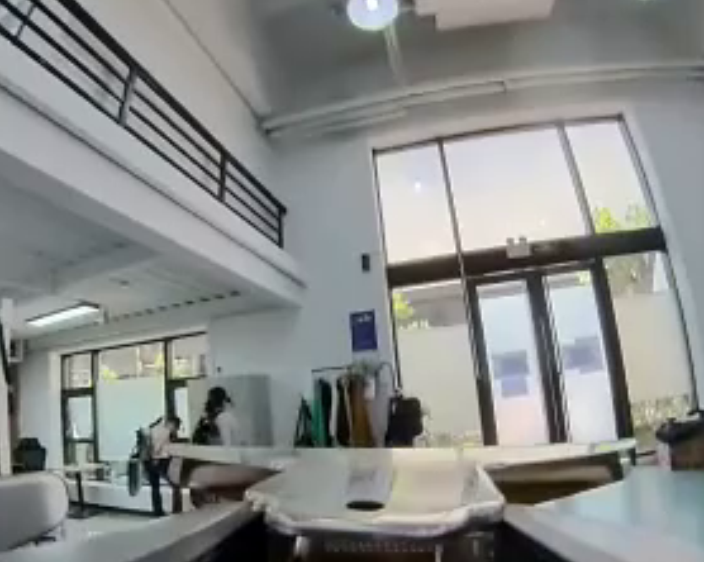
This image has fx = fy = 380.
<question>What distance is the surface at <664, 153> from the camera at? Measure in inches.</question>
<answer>Roughly 147.8 in.</answer>
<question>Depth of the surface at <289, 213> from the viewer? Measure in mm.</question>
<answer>4826 mm, roughly.</answer>
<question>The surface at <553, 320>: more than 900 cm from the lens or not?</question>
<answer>no</answer>
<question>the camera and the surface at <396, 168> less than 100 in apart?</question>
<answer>no</answer>
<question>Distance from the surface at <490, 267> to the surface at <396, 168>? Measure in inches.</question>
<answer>The distance is about 70.9 in.</answer>
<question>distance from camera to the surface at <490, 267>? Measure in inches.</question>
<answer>168.6 in, roughly.</answer>
